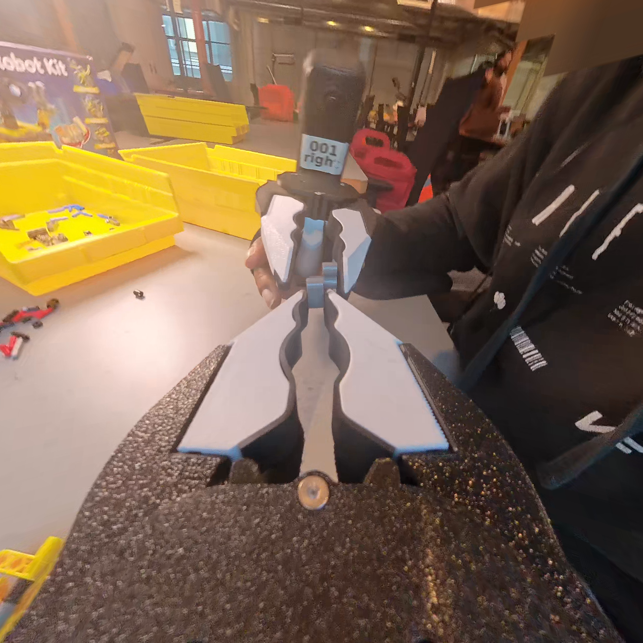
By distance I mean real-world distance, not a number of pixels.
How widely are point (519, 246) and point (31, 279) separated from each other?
47.6 centimetres

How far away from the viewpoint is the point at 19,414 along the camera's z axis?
20.3 cm

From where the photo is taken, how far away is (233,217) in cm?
45.9

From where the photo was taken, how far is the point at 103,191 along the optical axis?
45.1cm

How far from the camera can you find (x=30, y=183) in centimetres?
44.9

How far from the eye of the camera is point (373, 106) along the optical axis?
466.6cm

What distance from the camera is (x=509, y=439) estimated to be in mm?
202

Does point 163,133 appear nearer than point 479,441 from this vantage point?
No

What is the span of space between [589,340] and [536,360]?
3.5 cm

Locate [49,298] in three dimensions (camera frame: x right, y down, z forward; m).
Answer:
(-0.309, -0.026, 0.307)

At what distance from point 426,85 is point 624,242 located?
19.383 ft

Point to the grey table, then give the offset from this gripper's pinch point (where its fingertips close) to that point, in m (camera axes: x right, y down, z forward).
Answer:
[104,365], offset (-0.197, 0.054, 0.092)

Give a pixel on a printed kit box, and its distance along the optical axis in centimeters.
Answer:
(52, 94), 46.6 centimeters

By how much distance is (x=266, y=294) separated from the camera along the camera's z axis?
0.758 feet

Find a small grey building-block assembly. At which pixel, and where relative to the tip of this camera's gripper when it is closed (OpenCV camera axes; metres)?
[317, 287], offset (-0.002, -0.004, -0.010)

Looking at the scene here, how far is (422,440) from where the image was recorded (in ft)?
0.216

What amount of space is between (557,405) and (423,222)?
0.263m

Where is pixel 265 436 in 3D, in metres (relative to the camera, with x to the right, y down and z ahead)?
(-0.014, 0.028, 0.066)

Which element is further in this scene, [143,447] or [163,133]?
[163,133]
